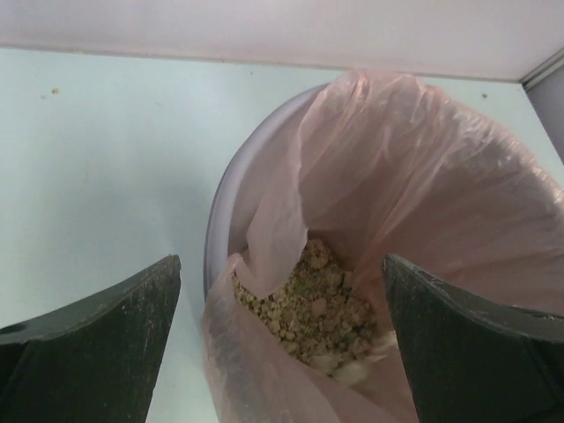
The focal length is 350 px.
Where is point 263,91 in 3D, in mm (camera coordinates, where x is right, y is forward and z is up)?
(-32, 498, 179)

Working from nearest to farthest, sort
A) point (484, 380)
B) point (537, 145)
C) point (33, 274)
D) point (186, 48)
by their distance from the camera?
1. point (484, 380)
2. point (33, 274)
3. point (186, 48)
4. point (537, 145)

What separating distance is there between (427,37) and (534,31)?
23.2cm

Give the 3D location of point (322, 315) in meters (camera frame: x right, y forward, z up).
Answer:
(0.037, 0.342, -0.100)

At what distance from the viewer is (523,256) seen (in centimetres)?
22.1

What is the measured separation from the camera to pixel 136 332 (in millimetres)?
103

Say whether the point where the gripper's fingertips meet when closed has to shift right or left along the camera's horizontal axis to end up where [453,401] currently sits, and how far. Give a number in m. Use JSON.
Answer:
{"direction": "right", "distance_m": 0.044}

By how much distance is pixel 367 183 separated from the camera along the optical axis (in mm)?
263

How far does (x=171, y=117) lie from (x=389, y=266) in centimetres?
37.5

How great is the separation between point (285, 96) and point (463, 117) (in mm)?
346

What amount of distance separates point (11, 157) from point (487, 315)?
0.436 meters

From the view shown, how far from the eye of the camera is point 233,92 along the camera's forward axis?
1.570 ft

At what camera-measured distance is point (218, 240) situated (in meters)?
0.135

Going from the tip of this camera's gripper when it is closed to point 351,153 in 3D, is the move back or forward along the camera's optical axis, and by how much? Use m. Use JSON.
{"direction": "forward", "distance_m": 0.081}

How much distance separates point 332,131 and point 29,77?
0.389 m

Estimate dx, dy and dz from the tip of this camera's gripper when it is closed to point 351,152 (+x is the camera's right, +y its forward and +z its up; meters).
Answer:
(0.046, 0.081, 0.059)

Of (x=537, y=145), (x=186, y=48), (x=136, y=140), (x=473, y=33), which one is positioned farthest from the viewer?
(x=537, y=145)

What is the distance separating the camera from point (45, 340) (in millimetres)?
64

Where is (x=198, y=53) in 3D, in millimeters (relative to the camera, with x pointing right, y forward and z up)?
(-123, 484, 228)

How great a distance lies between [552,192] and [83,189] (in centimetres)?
40.7

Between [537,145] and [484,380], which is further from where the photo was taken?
[537,145]

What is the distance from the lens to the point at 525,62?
71.6cm

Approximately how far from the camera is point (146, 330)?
0.111m

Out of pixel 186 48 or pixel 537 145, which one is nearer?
pixel 186 48

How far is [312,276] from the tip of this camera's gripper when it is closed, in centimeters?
22.1

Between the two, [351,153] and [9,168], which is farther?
[9,168]

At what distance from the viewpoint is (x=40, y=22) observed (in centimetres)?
38.8
